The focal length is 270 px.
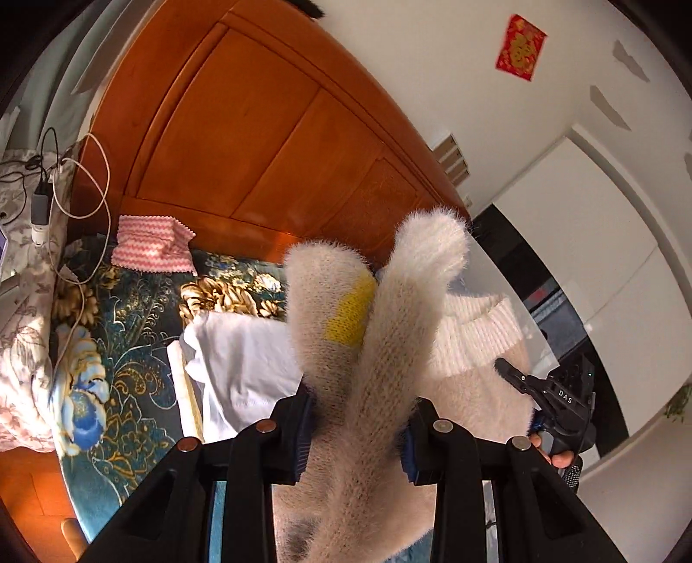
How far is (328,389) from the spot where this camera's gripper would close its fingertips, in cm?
2.6

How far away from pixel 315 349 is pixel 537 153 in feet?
6.351

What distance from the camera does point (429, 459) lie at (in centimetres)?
6.8

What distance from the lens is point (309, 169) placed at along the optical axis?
483 mm

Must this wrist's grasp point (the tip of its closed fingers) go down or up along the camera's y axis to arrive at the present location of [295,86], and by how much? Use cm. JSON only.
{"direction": "up", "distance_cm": 38.8}

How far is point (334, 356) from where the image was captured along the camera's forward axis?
10.9cm

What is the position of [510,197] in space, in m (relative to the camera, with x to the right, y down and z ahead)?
(1.134, -0.760, 1.526)

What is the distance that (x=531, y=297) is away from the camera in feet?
4.834

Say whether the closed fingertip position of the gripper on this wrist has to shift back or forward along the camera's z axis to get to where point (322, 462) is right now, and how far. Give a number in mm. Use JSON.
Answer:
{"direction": "back", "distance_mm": 33}

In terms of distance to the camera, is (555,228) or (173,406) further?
(555,228)

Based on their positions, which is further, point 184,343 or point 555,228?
point 555,228

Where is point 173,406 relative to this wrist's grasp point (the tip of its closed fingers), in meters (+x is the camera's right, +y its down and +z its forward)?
(-0.244, 0.105, 0.156)

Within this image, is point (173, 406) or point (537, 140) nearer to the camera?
point (173, 406)

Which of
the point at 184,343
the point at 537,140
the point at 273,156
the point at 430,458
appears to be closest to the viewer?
the point at 430,458

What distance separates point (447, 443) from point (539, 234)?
6.241ft

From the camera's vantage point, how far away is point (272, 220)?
0.546 metres

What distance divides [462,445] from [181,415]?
1.184ft

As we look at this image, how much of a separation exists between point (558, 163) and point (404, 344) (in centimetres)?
211.1

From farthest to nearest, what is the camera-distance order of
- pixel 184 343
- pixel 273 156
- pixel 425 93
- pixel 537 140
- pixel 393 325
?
pixel 537 140 > pixel 425 93 > pixel 273 156 > pixel 184 343 > pixel 393 325

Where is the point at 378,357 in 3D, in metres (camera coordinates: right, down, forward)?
(0.011, 0.020, 0.097)

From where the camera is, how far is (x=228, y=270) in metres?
0.491

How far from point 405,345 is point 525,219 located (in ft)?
6.258

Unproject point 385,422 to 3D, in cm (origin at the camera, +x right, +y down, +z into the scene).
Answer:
(1.3, 4.3, 9.0)

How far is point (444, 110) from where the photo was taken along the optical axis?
691 mm

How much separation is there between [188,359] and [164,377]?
0.048m

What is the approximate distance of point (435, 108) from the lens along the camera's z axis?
672mm

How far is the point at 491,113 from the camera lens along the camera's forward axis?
0.779 meters
